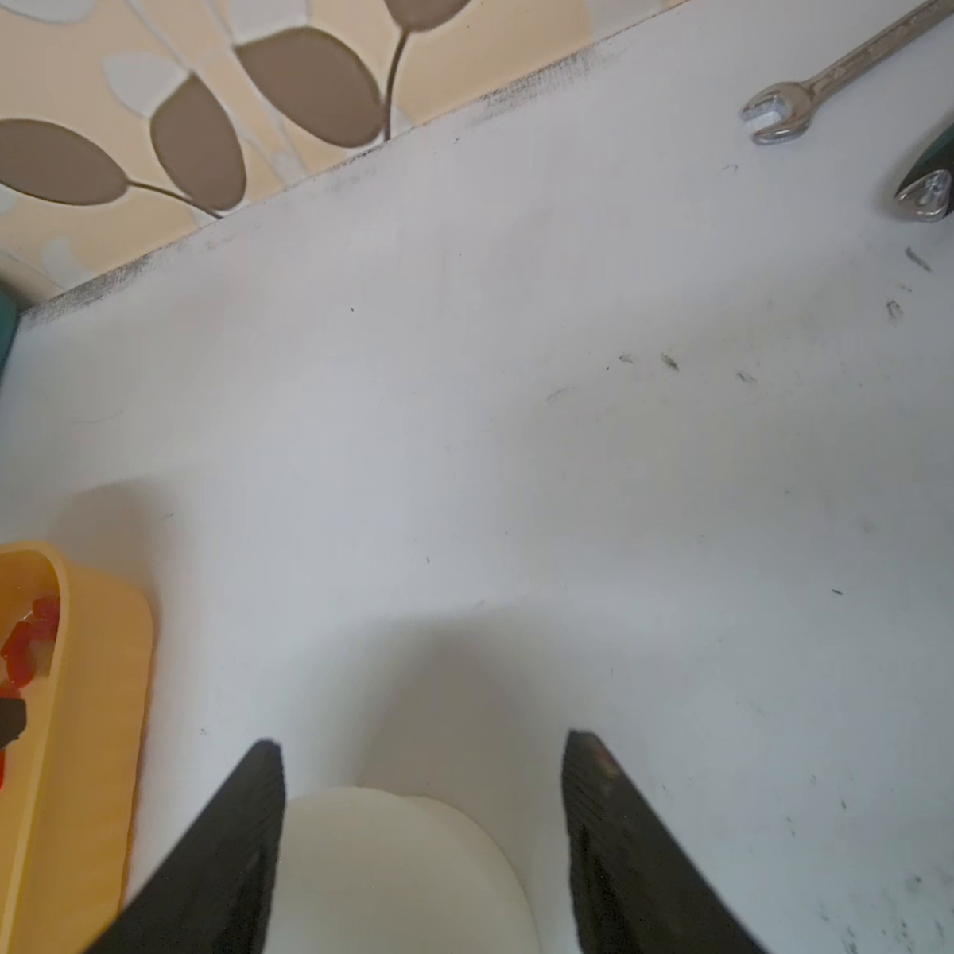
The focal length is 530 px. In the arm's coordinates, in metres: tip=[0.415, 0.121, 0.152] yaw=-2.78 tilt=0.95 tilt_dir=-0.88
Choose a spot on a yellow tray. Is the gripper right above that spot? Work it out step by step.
Yellow tray: at (44, 866)
Spot straight below the gripper: (561, 745)
Gap right in the image ≈ -0.215 m
Gap up in the image ≈ -0.048 m
Image right, in the arm's axes = (cos(yaw), sin(yaw)) = (cos(-2.78), sin(-2.78)) = (-0.935, -0.354)
Image up, in the arm's axes = (-sin(yaw), cos(yaw)) = (0.354, -0.935)
Move = gap right * image right + gap up * image up = -0.215 * (-0.935, -0.354) + (-0.048) * (0.354, -0.935) = (0.184, 0.121) m
New position = tip + move = (0.415, 0.121) + (0.184, 0.121) = (0.599, 0.242) m
Length of the move = sqrt(0.184^2 + 0.121^2) = 0.220 m
Lined up (within 0.02 m)? 0.220 >= 0.02, so no
